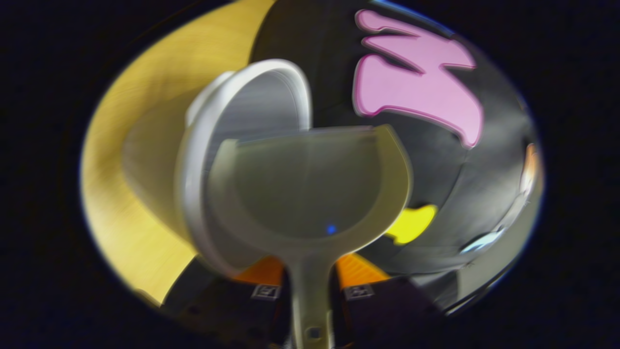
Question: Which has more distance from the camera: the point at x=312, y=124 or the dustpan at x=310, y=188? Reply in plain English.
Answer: Probably the point at x=312, y=124.

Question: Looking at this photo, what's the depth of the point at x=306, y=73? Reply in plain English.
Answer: Roughly 27 centimetres from the viewpoint.

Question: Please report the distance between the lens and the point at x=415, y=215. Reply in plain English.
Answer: That's 33 centimetres.

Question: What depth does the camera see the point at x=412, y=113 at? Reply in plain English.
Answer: Roughly 23 centimetres.

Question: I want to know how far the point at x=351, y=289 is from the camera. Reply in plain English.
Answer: 6 centimetres.

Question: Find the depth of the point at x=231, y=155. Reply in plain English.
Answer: 17 centimetres or so.

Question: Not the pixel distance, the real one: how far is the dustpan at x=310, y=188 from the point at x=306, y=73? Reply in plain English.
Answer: Around 30 centimetres, point to point.

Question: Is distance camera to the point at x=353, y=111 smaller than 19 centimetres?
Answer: no

